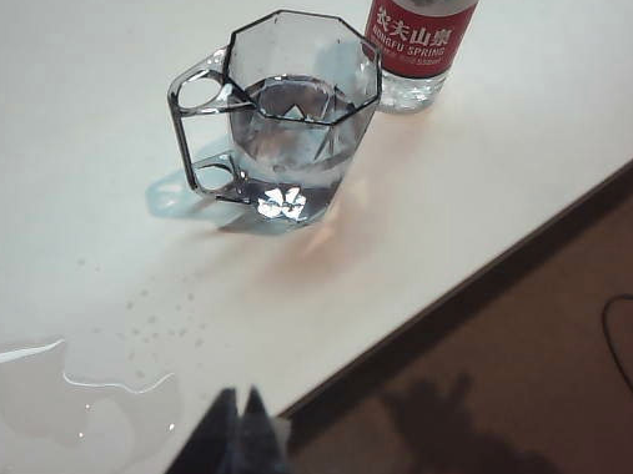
**Question:** The bottle at (431,1) relative to the end effector axis, up/down, as seen from the wrist camera?
**Answer:** Up: 11 mm.

**Question:** What's the approach-axis offset to the bottle at (431,1) from the fingertips?
**Answer:** 283 mm.

**Question:** how much further does the gripper need to advance to be level with the mug at (292,121)
**Answer:** 182 mm.

**Question:** Does the end effector need a leftward or rightward shift to align with the bottle at (431,1)?
**Answer:** Right.

